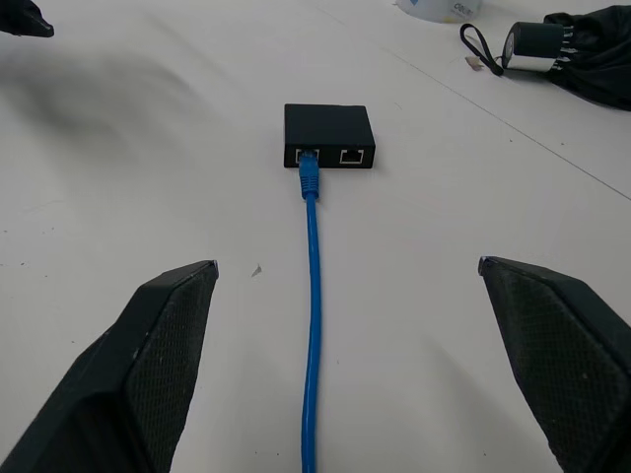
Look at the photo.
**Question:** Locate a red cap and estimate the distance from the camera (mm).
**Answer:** can't see any red cap

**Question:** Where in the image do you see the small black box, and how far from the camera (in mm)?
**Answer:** column 327, row 136, 231 millimetres

